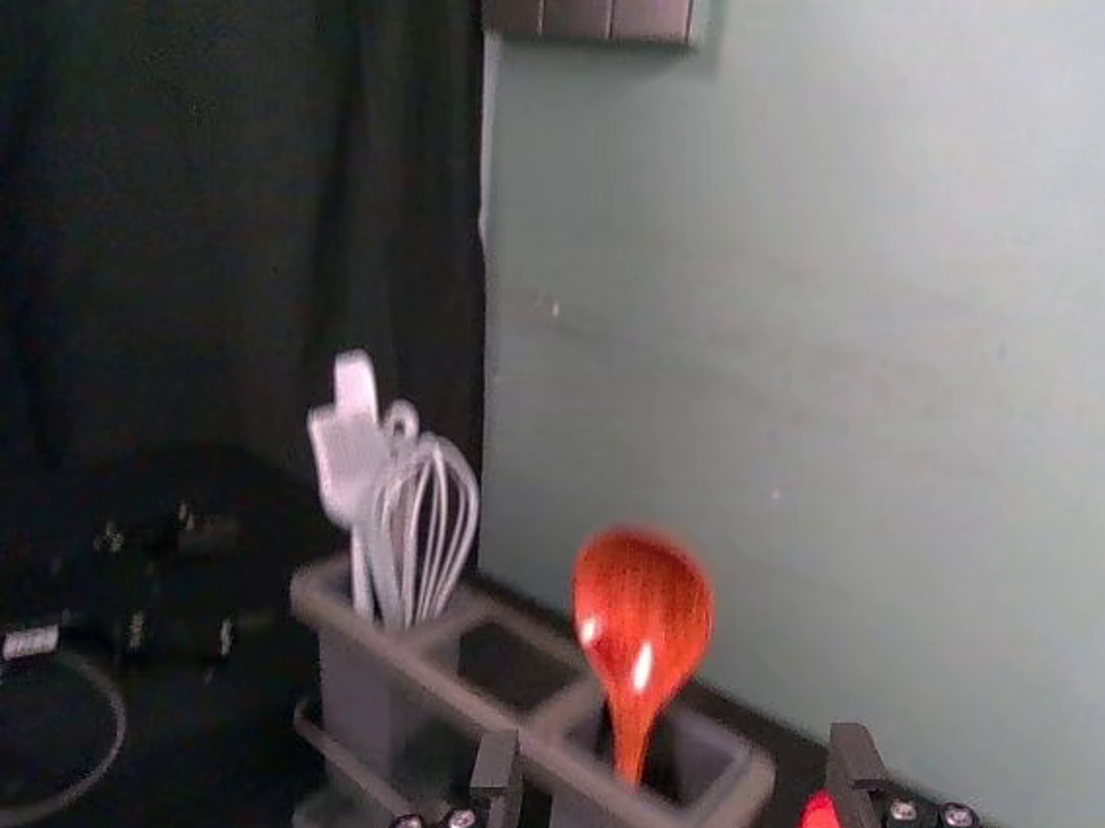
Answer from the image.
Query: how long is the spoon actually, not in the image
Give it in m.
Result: 0.092
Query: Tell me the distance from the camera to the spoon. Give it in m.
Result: 0.312
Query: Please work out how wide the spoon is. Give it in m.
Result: 0.047
